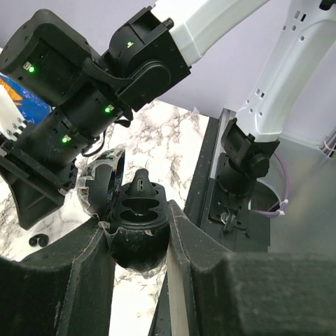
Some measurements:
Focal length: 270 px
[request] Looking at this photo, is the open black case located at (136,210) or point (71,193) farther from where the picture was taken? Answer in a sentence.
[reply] Of the pair the open black case located at (136,210) and point (71,193), the one farther out is point (71,193).
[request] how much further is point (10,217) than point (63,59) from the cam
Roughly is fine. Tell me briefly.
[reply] The depth of point (10,217) exceeds that of point (63,59) by 156mm.
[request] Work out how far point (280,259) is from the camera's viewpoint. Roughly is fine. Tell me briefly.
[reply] Measured from the camera, point (280,259) is 34mm away.
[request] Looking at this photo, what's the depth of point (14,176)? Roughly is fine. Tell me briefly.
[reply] Point (14,176) appears at a camera distance of 296mm.
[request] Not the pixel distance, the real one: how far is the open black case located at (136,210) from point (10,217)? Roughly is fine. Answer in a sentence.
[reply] Going straight from the open black case located at (136,210) to point (10,217) covers 369mm.
